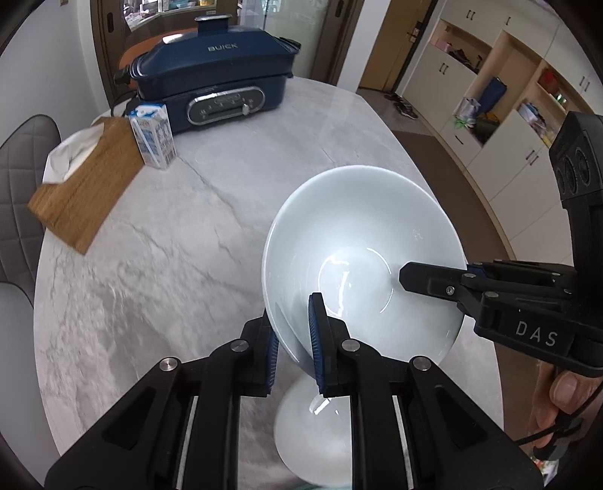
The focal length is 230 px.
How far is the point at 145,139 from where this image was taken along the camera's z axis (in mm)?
286

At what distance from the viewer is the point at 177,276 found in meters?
0.257

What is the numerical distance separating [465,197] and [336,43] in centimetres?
164.6

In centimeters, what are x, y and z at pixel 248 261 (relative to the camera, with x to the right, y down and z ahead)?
(-5.6, 2.4, 28.1)

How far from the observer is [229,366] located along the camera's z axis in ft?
0.214

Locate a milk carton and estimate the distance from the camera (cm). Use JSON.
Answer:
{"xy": [153, 139], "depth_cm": 29.0}

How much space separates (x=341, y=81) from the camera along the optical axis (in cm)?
133.3

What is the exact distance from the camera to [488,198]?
1.655 metres

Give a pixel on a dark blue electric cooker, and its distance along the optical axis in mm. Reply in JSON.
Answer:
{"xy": [219, 83], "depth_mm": 322}

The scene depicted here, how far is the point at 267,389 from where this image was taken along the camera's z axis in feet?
0.216

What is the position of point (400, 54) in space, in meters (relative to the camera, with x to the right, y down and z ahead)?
(1.210, -2.154, 1.817)

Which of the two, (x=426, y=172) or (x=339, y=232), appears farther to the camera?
(x=426, y=172)

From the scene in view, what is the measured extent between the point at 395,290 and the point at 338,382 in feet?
0.337

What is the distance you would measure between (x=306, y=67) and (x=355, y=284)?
1745 mm

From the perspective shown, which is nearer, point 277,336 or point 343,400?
point 277,336

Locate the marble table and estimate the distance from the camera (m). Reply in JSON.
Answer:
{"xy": [151, 264], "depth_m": 0.257}

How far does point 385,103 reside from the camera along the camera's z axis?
220.5 centimetres

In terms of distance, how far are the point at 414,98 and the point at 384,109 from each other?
516 mm

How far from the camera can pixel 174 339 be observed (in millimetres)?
221

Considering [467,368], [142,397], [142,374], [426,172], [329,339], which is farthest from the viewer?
[426,172]

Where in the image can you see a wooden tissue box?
(83,188)
